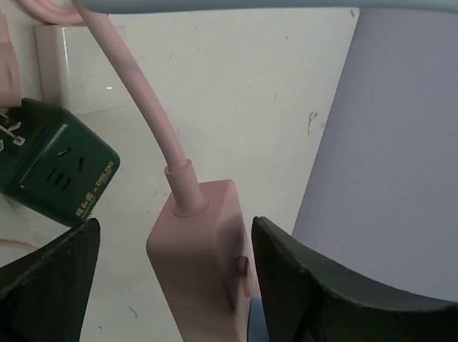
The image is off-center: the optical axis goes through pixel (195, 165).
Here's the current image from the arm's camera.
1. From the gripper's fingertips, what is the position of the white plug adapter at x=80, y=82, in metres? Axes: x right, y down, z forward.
(-0.065, -0.078, 0.076)
